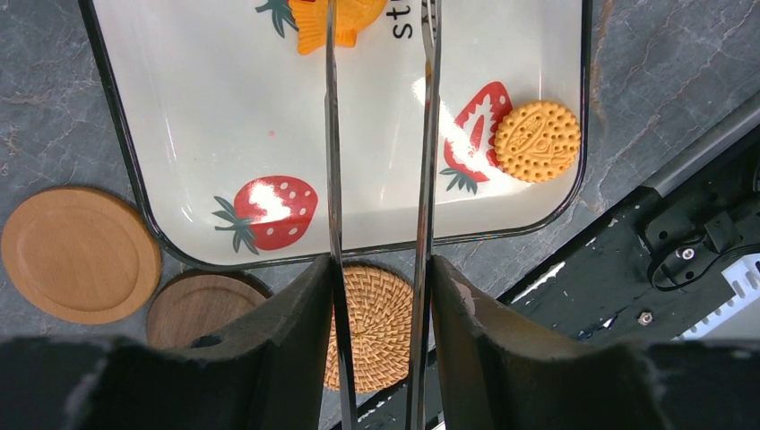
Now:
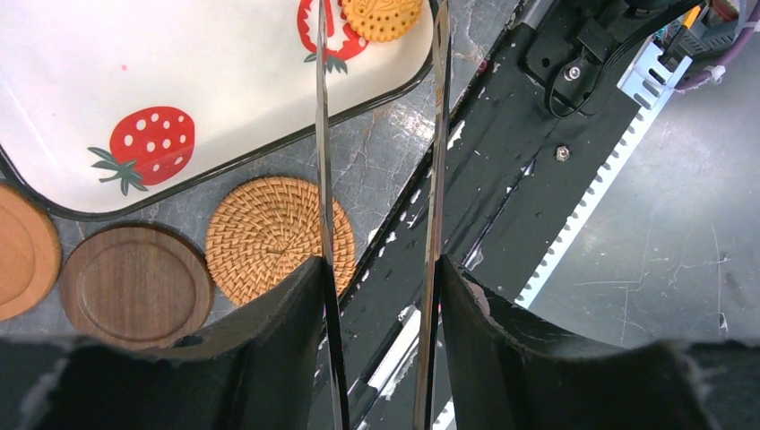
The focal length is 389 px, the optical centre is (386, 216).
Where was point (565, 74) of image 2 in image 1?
[678, 252]
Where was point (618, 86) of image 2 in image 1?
[722, 272]
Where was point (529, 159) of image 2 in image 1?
[611, 313]
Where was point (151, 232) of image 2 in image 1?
[245, 286]
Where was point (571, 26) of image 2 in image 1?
[700, 208]
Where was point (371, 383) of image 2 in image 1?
out of view
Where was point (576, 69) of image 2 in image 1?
[691, 251]
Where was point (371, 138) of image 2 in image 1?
[474, 255]
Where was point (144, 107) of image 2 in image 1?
[277, 174]
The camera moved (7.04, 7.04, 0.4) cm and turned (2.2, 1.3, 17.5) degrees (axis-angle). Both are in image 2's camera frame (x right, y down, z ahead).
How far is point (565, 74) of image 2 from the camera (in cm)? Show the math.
Match in image 1: (678, 252)
Lens distortion: small
Without the rotation = (678, 252) rotated by (-2.2, -1.3, -17.5) degrees = (664, 179)
Shift in y = 179 − 74 = 105 px
Pixels from centre = 179 − 216 = -37 px
Depth = (focal length × move down − pixels from centre × move ahead) ÷ shift = (389 × 7.04 − (-37) × 0.4) ÷ 105 = (2738.56 − (-14.8)) ÷ 105 = 2753.36 ÷ 105 = 26.2 cm
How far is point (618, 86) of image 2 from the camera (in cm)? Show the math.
Match in image 1: (722, 272)
Lens distortion: small
Without the rotation = (722, 272) rotated by (-2.2, -1.3, -17.5) degrees = (711, 185)
Shift in y = 185 − 86 = 99 px
Pixels from centre = 185 − 216 = -31 px
Depth = (focal length × move down − pixels from centre × move ahead) ÷ shift = (389 × 7.04 − (-31) × 0.4) ÷ 99 = (2738.56 − (-12.4)) ÷ 99 = 2750.96 ÷ 99 = 27.8 cm
